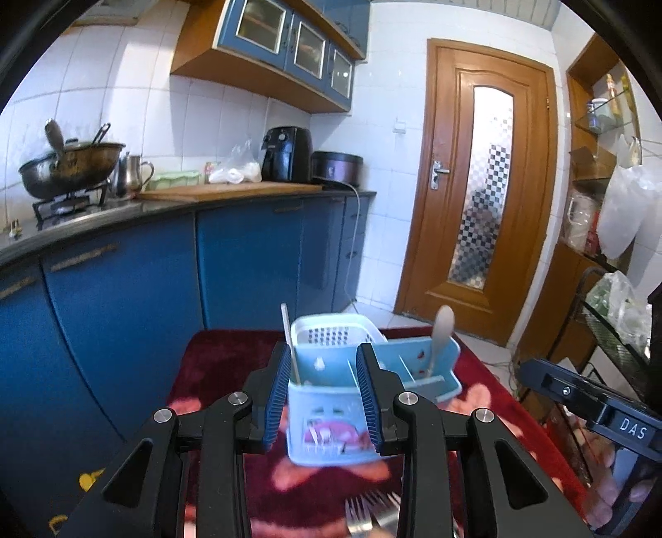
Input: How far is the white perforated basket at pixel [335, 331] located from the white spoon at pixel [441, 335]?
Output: Estimated: 18.3 cm.
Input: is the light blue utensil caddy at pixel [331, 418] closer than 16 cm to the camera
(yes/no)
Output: no
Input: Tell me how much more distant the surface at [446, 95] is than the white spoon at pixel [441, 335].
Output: 83.2 cm, approximately.
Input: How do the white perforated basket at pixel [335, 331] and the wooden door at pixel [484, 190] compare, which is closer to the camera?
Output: Should be the white perforated basket.
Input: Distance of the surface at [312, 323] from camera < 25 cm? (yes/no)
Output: no
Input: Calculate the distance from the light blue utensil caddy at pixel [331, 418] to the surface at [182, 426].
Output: It comes to 17.1 cm.
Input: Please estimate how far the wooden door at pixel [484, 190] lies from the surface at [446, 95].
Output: They're about 63.3 cm apart.
